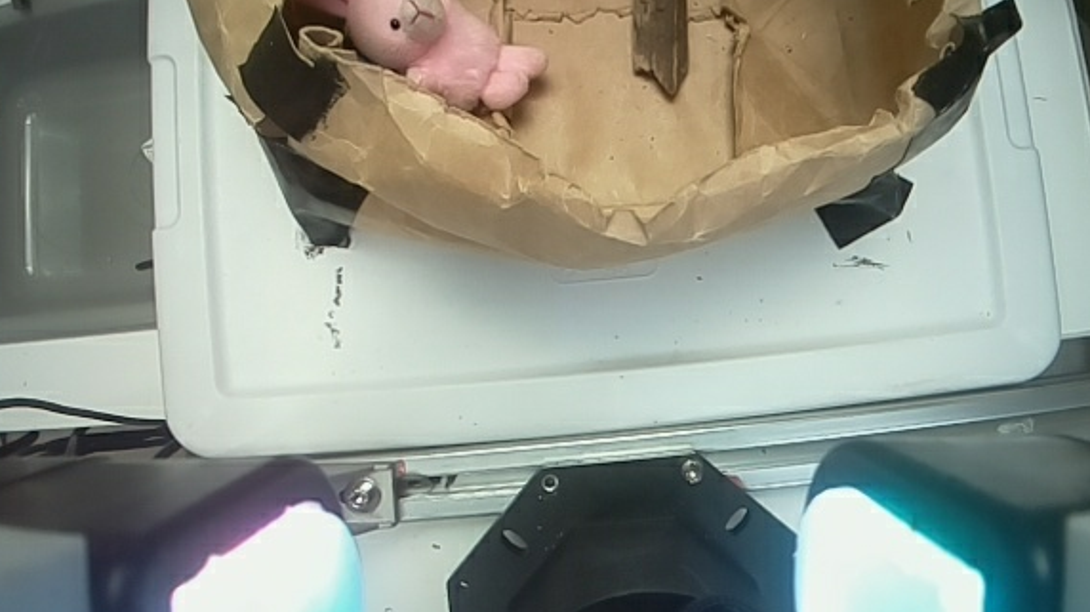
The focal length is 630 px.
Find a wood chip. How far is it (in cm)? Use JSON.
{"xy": [660, 10], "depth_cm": 27.6}
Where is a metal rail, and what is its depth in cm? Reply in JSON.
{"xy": [770, 443], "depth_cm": 27.7}
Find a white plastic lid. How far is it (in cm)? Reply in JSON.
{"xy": [582, 344], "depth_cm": 28.2}
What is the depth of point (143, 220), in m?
0.367
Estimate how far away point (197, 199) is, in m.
0.290
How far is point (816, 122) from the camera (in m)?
0.281
